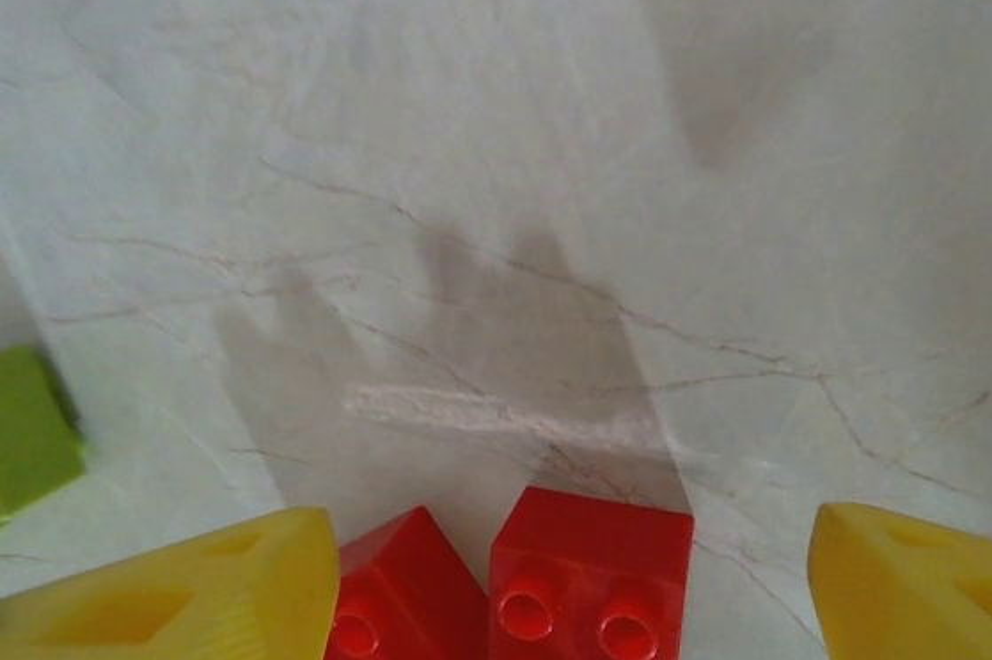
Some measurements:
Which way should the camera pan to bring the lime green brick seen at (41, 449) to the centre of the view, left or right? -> left
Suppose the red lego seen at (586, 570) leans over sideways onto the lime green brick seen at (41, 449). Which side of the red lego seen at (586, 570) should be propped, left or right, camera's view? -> left
